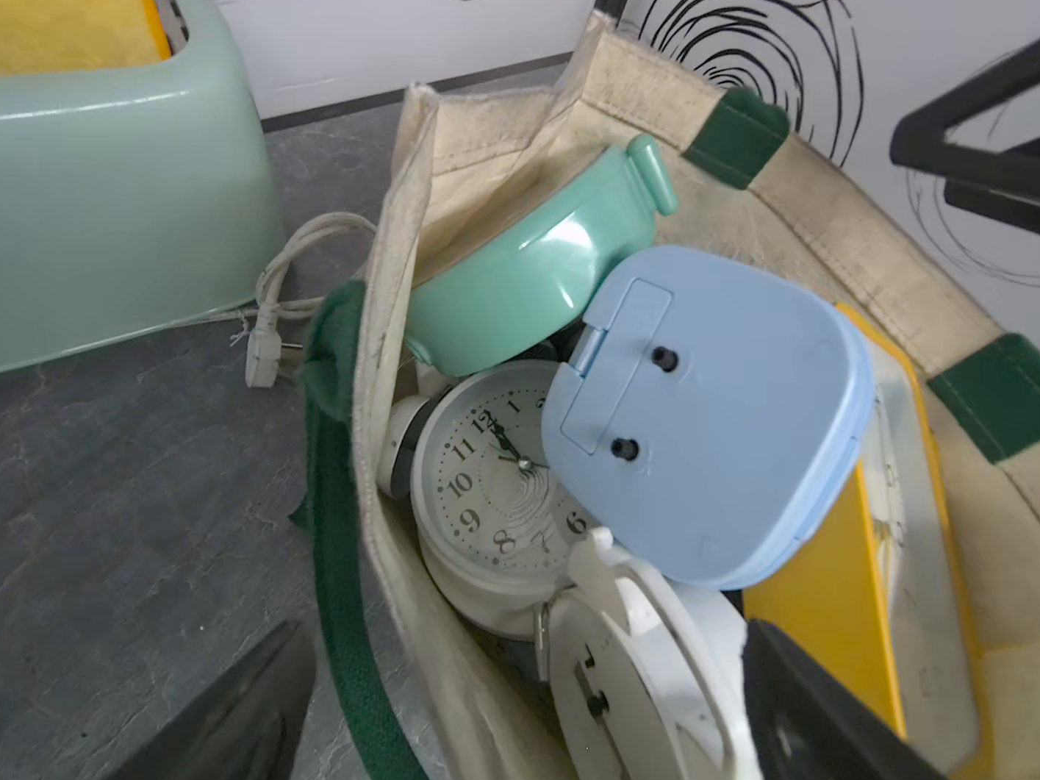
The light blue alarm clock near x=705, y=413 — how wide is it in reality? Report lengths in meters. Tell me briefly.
Approximately 0.087 metres.

